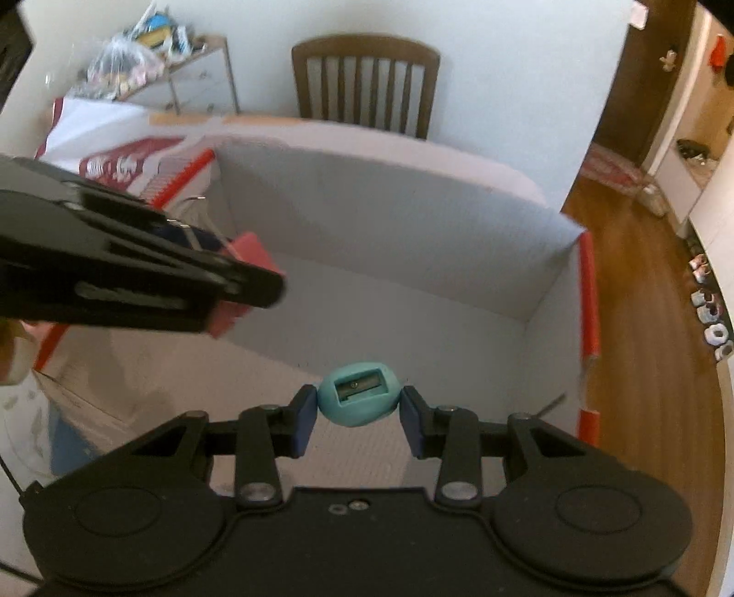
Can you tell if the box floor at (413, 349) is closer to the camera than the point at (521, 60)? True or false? true
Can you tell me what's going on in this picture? A black gripper holds a small teal pencil sharpener over an open cardboard box, while another dark gripper arm reaches in from the left.
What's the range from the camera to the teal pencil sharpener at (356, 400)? 0.125 m, roughly.
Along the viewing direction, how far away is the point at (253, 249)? It's about 0.173 m away.
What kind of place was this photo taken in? It was taken indoors, in what looks like a home with a wooden floor.
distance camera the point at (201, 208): Roughly 0.232 m.
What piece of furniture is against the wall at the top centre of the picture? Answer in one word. Chair
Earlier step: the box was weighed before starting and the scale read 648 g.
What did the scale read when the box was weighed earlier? 648 g
